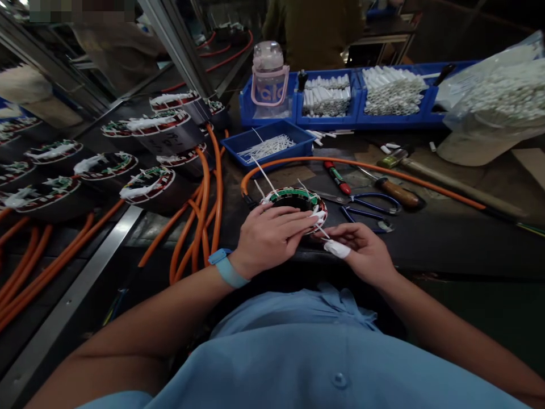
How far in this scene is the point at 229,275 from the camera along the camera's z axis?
0.228 metres

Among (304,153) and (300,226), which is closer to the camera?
(300,226)

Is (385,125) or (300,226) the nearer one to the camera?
(300,226)

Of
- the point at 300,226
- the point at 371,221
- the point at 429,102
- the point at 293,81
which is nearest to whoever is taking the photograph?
the point at 300,226

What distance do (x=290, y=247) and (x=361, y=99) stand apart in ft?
1.653

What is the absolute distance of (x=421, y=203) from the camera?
31.1cm

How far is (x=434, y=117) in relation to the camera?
417mm

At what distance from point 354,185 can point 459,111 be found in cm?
27.1

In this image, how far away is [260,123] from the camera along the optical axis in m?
0.498

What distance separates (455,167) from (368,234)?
1.215 feet

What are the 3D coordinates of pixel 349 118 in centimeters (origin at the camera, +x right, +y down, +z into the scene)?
(20.5, -30.1, 45.7)

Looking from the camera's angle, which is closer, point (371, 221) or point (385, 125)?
point (371, 221)

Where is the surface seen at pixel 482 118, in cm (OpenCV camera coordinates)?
(38.2, -20.7, 30.3)

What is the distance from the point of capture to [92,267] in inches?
14.38

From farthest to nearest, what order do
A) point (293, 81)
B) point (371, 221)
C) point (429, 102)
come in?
point (293, 81)
point (429, 102)
point (371, 221)

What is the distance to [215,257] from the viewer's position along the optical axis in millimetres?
246

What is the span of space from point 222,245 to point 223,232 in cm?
3.5

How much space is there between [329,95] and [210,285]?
62.6cm

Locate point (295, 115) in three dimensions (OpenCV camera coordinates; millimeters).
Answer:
(63, -319, 473)

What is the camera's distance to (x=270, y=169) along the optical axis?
0.467 metres

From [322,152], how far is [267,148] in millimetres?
151

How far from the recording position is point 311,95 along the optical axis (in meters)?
0.485

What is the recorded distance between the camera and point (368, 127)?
0.470 meters
